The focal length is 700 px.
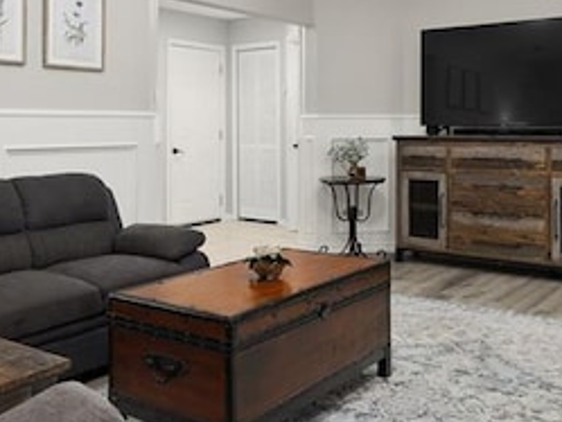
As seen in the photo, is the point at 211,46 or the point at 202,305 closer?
the point at 202,305

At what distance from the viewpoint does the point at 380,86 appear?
6.25m

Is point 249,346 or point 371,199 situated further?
point 371,199

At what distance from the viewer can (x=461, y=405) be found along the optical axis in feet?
9.65

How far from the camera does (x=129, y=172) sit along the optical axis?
189 inches

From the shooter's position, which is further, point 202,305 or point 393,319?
point 393,319

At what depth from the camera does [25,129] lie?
13.7 ft

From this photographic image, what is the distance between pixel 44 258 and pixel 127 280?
55cm

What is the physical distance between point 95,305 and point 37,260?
24.0 inches

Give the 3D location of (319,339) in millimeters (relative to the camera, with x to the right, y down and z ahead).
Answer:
(156, 490, 2770)

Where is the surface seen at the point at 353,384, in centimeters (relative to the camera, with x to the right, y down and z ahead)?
(33, 76, 318)

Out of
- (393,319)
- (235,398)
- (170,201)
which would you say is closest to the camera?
(235,398)

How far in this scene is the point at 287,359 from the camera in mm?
2606

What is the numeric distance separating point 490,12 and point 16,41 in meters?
3.73

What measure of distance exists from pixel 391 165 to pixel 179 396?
418 centimetres

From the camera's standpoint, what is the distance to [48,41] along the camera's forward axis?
422 centimetres

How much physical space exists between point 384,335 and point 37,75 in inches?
102

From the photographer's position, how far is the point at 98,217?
406 cm

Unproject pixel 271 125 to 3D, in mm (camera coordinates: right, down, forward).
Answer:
(-90, -1015, 8017)

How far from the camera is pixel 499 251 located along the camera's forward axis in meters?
5.33

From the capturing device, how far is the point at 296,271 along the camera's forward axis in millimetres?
3010

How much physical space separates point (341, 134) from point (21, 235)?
11.3 feet

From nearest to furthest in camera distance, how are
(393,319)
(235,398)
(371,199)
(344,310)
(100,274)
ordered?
1. (235,398)
2. (344,310)
3. (100,274)
4. (393,319)
5. (371,199)
